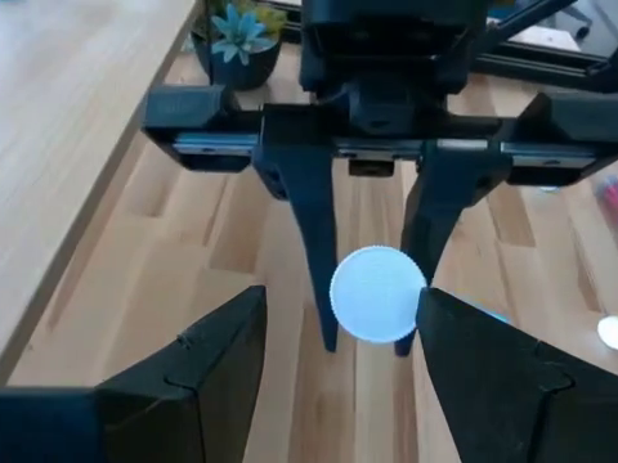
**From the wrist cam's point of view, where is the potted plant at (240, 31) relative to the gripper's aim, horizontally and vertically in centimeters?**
Roughly 8.5 centimetres to the left and 10.6 centimetres up.

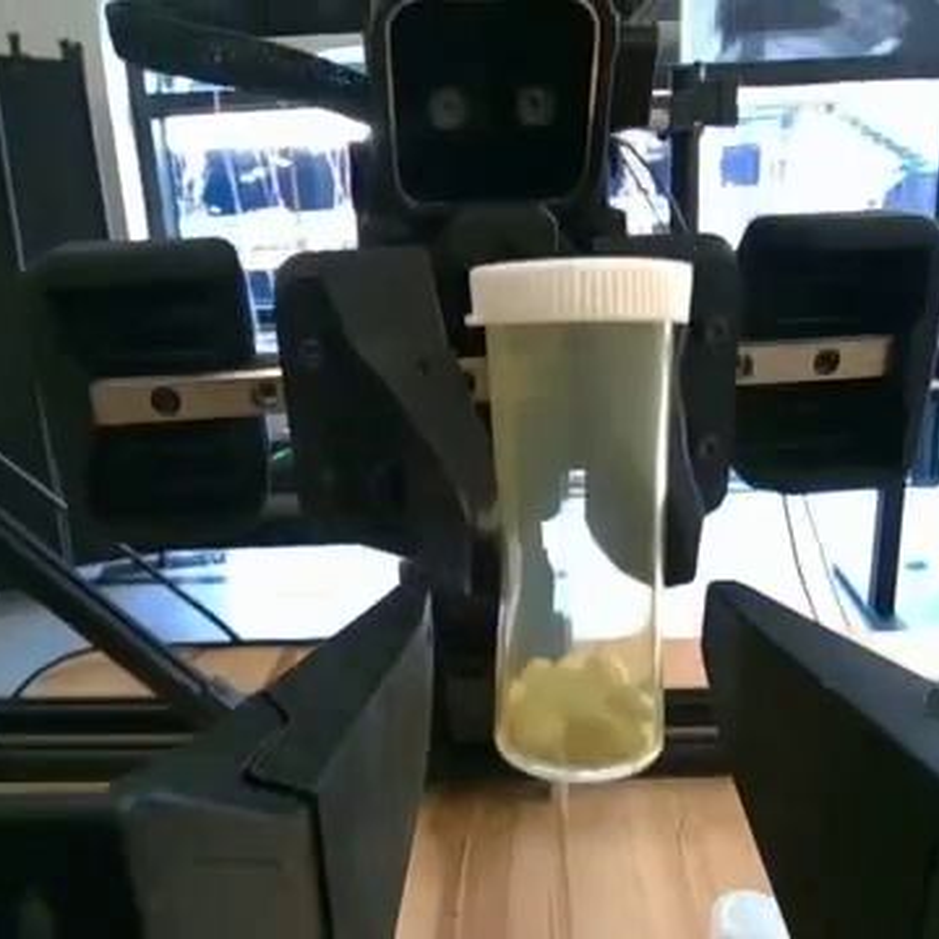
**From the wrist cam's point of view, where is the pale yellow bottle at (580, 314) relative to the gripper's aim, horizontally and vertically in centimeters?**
Roughly 0.2 centimetres to the left and 3.8 centimetres up.

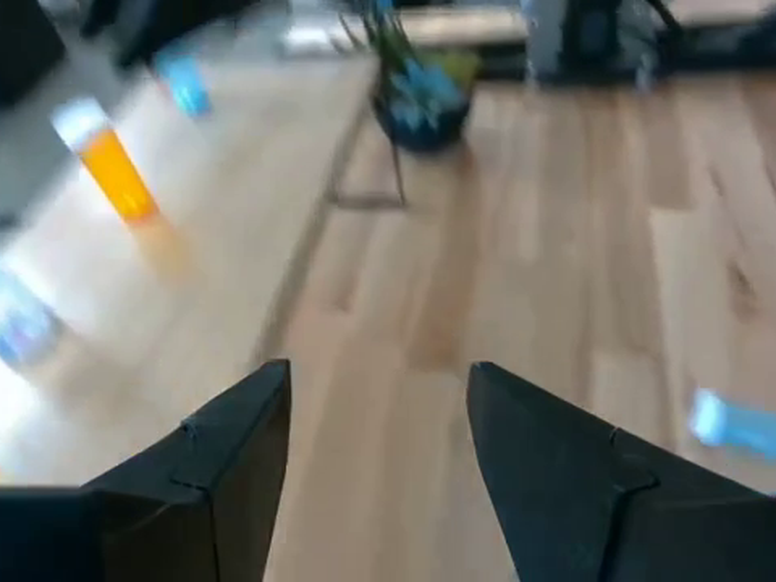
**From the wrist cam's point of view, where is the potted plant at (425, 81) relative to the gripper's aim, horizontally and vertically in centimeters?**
Roughly 6.1 centimetres to the right and 7.5 centimetres up.

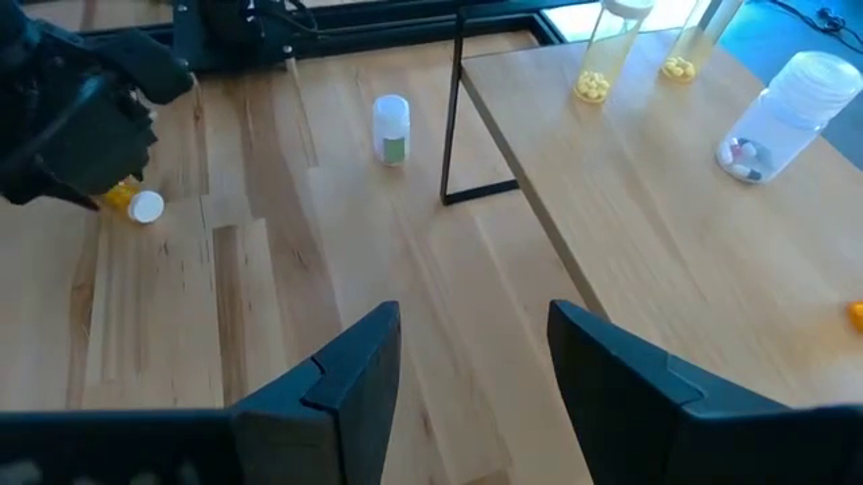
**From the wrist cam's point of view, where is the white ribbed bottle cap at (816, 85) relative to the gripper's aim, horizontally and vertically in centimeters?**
Roughly 16.4 centimetres to the right and 5.3 centimetres up.

